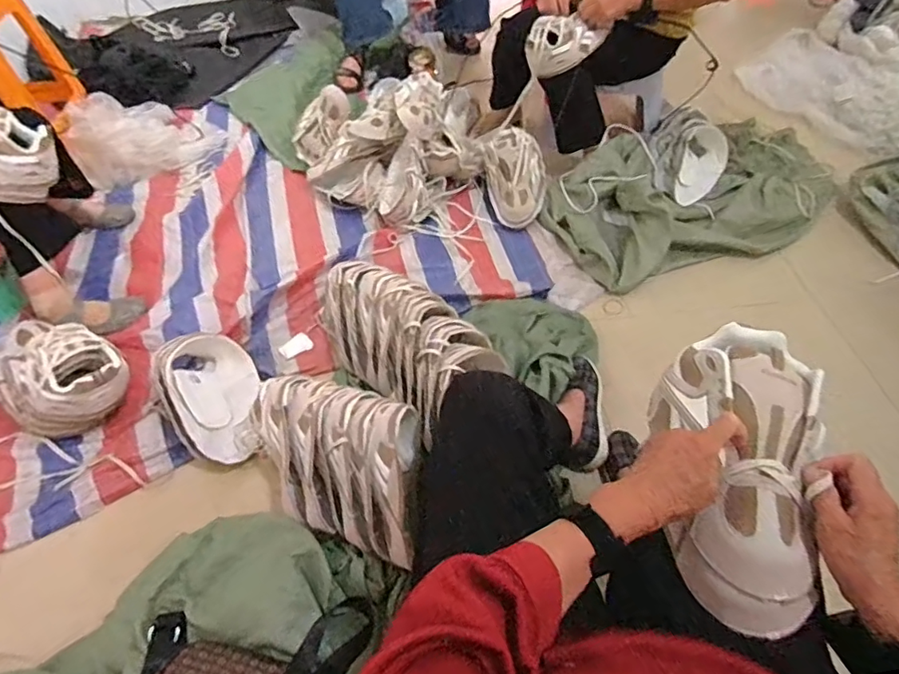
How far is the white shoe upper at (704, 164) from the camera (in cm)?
157.0
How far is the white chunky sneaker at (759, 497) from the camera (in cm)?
53.7
